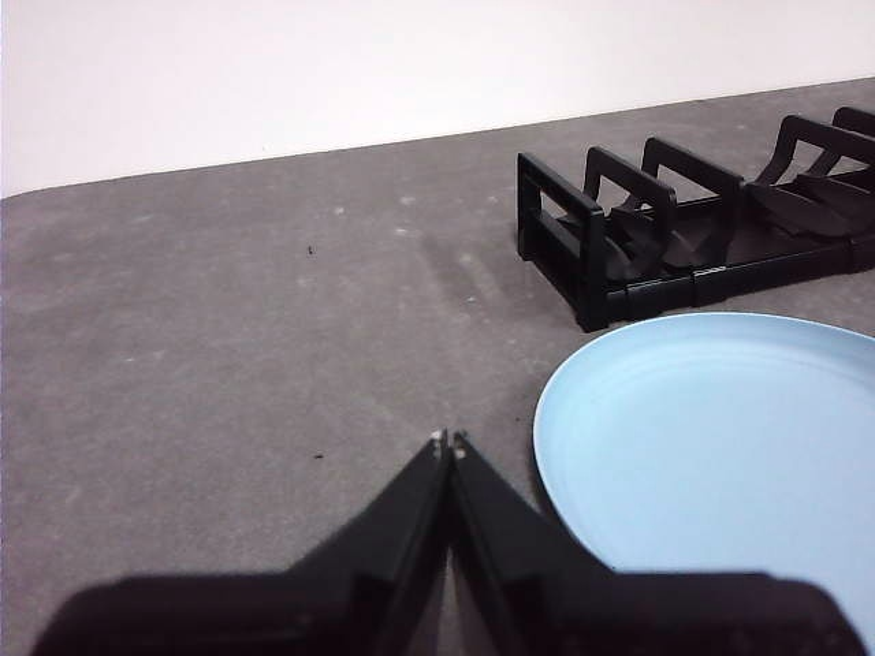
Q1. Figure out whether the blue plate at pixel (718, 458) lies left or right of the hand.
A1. right

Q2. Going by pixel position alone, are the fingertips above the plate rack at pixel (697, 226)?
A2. no

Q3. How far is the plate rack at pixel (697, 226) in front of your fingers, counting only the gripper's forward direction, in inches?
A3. roughly 13.7in

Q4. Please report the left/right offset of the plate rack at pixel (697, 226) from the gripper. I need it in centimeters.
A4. right: 18.6cm

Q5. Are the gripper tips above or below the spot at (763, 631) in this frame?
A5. above

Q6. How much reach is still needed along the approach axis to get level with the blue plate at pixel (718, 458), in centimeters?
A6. roughly 12.9cm

